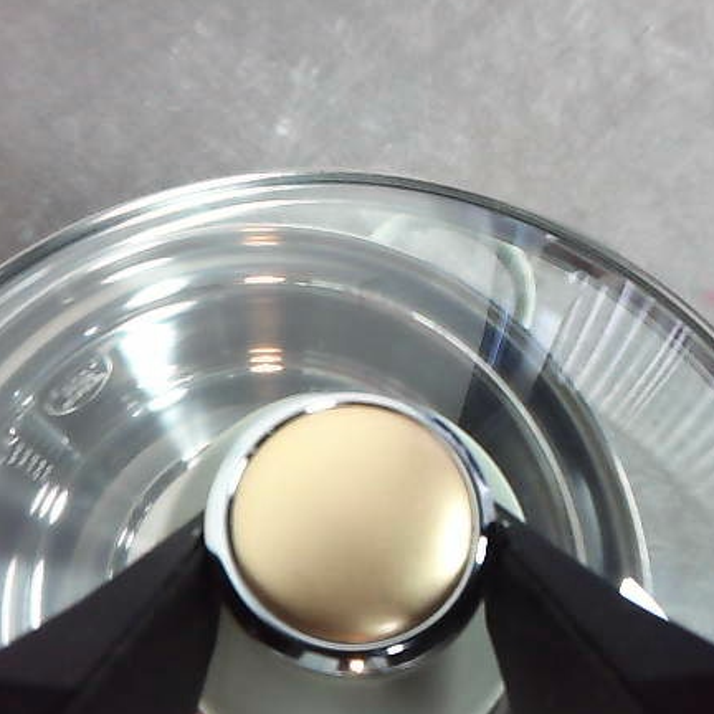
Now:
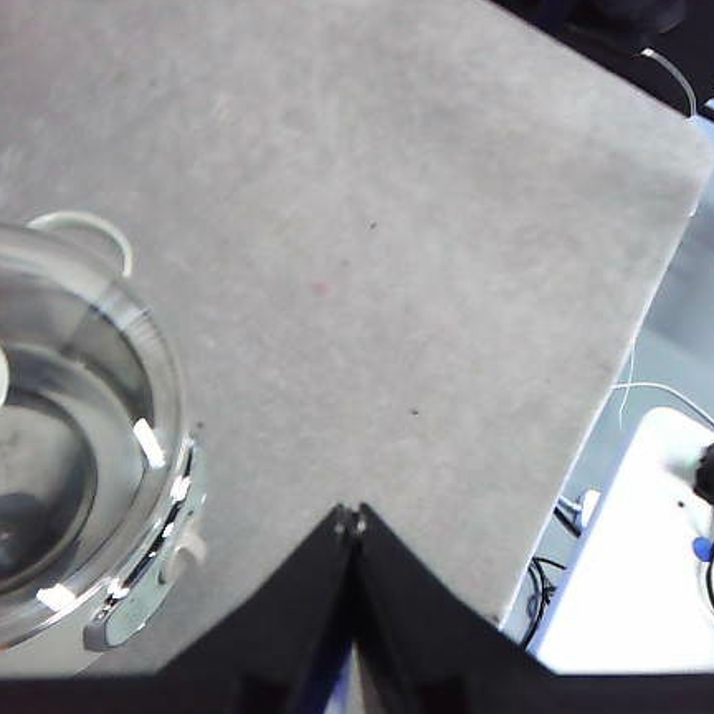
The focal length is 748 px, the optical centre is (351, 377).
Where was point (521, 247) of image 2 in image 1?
out of view
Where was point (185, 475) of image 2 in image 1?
hidden
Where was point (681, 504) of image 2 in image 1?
out of view
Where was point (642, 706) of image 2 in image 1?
on the gripper
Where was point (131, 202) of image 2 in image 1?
[456, 148]
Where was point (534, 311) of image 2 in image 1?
out of view
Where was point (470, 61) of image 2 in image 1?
out of view
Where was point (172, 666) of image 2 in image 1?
on the gripper
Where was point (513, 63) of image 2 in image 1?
out of view
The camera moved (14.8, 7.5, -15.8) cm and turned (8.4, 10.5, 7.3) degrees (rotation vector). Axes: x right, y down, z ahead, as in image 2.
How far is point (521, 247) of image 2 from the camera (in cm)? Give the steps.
In image 1: out of view, so can't triangulate
Depth ≈ 69.4 cm
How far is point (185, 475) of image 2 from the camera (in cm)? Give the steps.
In image 1: hidden, so can't triangulate
Depth ≈ 40.3 cm
